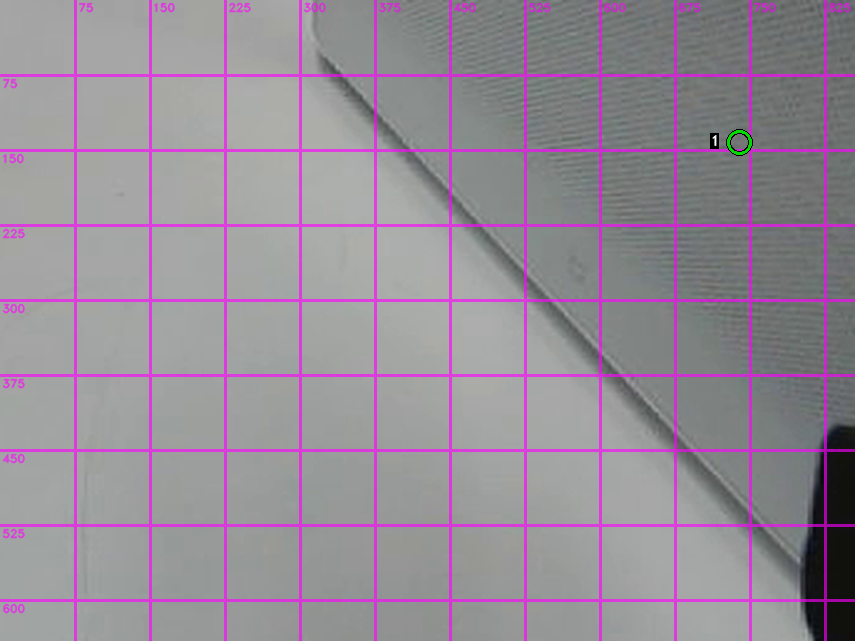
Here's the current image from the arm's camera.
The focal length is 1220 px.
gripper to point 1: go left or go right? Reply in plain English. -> For alignment with point 1, the direction of travel is right.
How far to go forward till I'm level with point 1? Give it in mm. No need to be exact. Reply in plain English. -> Depth-wise, along the approach, point 1 lies in front of the fingers by 224 mm.
